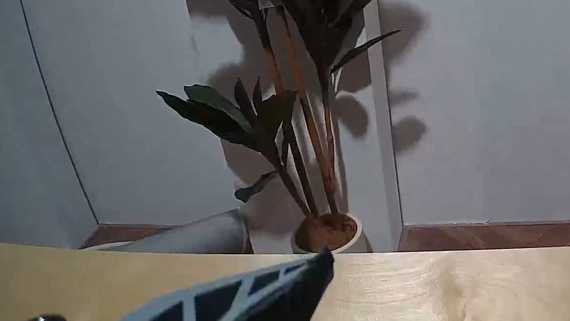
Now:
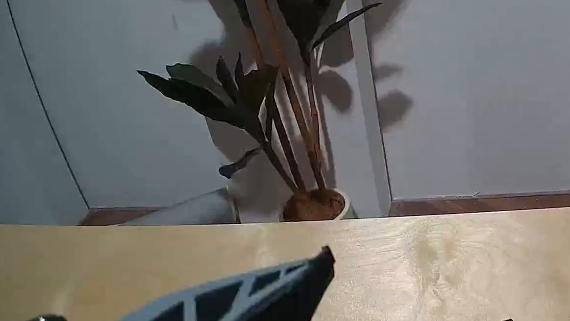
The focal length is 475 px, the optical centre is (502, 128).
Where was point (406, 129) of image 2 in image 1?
[419, 155]
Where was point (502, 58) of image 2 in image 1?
[518, 87]
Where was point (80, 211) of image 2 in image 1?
[89, 226]
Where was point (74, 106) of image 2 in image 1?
[89, 122]
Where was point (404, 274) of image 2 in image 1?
[430, 312]
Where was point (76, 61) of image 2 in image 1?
[93, 77]
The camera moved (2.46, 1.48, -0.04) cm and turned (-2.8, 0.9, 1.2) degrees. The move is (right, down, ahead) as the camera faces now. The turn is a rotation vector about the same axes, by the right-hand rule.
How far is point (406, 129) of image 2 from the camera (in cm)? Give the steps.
Match in image 1: (419, 155)
Lens distortion: small
With the camera's turn undone = (419, 155) rotated by (2.8, -0.9, -1.2) degrees = (412, 134)
Parallax in x = 412 − 406 = 6 px, too small to triangulate
Estimated depth ≈ 168.8 cm
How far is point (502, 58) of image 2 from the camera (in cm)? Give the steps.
Match in image 1: (518, 87)
Lens distortion: small
With the camera's turn undone = (518, 87) rotated by (2.8, -0.9, -1.2) degrees = (509, 63)
Parallax in x = 509 − 502 = 7 px, too small to triangulate
Estimated depth ≈ 157.7 cm
